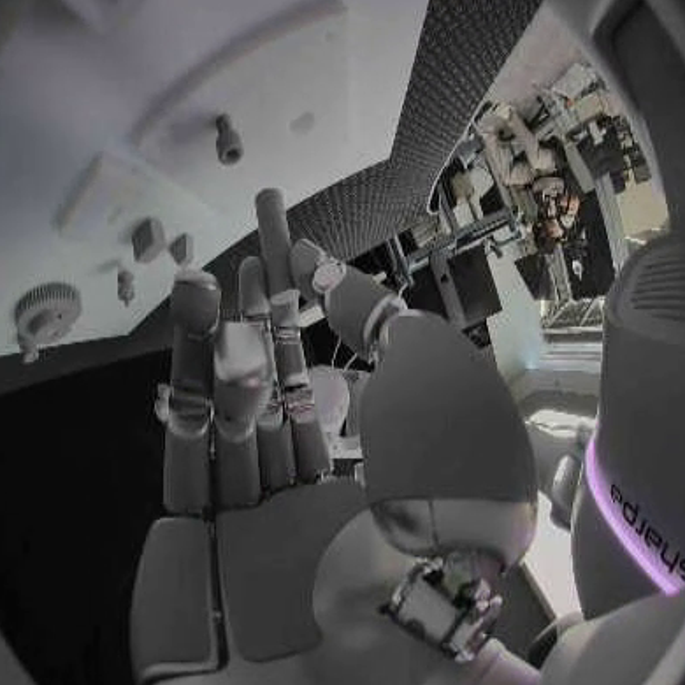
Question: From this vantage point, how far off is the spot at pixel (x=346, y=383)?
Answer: It's 33cm away.

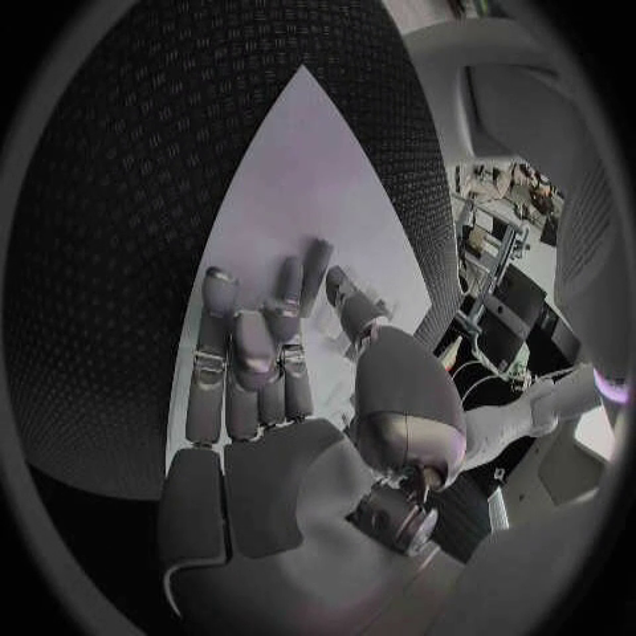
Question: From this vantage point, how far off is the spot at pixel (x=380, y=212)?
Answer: It's 15cm away.

